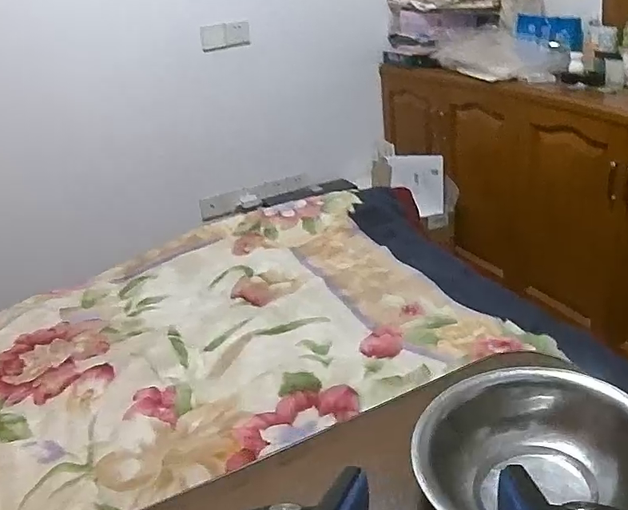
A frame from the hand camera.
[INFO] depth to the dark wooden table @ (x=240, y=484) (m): 0.32
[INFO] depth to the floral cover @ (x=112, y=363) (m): 0.96
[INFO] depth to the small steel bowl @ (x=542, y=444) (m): 0.31
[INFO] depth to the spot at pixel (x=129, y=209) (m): 2.00
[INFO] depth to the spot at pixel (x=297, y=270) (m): 1.16
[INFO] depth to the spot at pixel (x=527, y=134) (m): 1.56
